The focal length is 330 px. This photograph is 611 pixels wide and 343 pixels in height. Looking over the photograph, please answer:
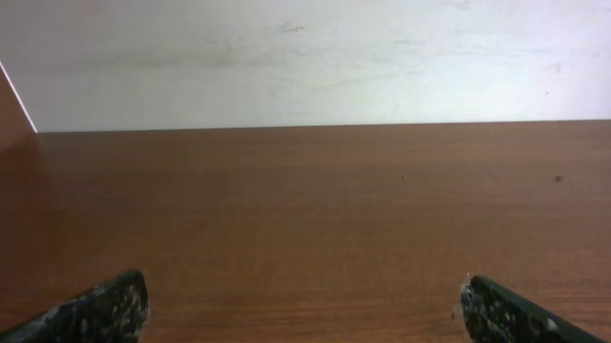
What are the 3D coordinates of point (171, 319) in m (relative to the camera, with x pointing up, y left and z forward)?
(-0.127, 0.116, 0.286)

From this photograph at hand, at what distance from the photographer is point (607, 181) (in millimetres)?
426

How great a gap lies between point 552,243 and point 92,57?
2.422 ft

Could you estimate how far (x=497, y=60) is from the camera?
1.821ft

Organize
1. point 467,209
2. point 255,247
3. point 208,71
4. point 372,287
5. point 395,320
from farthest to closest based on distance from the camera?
1. point 208,71
2. point 467,209
3. point 255,247
4. point 372,287
5. point 395,320

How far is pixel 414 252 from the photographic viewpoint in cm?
33.6

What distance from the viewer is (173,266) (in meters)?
0.338

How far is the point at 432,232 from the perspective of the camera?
362mm

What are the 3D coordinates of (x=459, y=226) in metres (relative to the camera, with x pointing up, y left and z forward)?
(-0.061, -0.173, 0.367)

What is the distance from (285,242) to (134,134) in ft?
1.445

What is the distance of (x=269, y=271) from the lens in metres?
0.326

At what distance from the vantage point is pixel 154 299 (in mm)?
304

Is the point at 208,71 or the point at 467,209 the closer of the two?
the point at 467,209

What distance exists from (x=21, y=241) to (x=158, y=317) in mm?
226

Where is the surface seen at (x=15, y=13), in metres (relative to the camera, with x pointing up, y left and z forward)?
(0.264, 0.484, 0.562)

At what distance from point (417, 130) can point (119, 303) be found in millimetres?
577

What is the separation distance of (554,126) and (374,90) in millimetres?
329

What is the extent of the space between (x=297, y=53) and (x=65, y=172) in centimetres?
41.8

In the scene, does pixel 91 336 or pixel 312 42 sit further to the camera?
pixel 312 42

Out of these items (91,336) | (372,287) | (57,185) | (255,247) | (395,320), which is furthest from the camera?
(57,185)

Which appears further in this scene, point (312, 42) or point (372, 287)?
point (312, 42)

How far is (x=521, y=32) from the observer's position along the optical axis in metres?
0.531

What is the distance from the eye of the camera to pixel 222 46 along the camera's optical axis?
570 millimetres
